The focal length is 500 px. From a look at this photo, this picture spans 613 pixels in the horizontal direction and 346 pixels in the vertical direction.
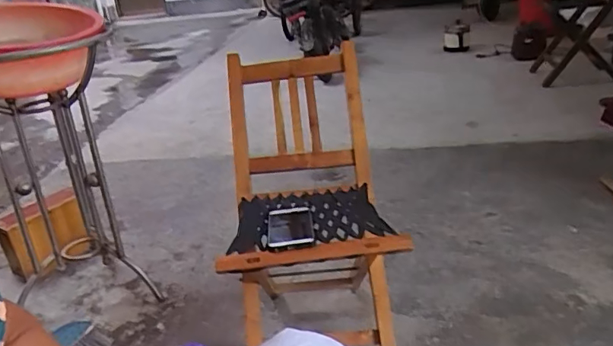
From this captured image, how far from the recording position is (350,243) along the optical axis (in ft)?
2.676

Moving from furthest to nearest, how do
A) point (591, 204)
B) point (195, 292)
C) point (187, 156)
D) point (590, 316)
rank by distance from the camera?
1. point (187, 156)
2. point (591, 204)
3. point (195, 292)
4. point (590, 316)

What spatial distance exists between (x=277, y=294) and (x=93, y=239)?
0.507 m

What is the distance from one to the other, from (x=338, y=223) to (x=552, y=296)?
0.561 m

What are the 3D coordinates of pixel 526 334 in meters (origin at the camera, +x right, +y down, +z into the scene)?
(0.444, 0.327, 1.043)

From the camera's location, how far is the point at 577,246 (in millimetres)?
1303

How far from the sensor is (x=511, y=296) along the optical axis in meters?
1.158

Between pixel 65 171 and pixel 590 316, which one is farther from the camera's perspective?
pixel 65 171

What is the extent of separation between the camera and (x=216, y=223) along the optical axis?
1.501m

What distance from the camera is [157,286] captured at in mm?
1240

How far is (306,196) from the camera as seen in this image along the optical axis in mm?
1009

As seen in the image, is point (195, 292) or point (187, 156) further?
point (187, 156)

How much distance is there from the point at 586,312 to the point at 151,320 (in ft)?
3.122

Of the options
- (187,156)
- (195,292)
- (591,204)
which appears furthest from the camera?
(187,156)

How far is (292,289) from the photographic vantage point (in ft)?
3.697

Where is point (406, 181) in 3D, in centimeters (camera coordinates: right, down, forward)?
(33.1, 2.6, 168.5)

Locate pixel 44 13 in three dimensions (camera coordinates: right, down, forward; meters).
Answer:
(-0.597, -0.362, 1.103)

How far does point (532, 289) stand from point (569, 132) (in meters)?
1.133

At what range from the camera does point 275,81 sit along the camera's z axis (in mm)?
1048

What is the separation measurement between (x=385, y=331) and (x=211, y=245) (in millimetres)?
636

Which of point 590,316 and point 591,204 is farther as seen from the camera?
point 591,204

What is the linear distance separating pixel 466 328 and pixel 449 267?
0.225 m

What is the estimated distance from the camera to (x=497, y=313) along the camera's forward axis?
1118 mm
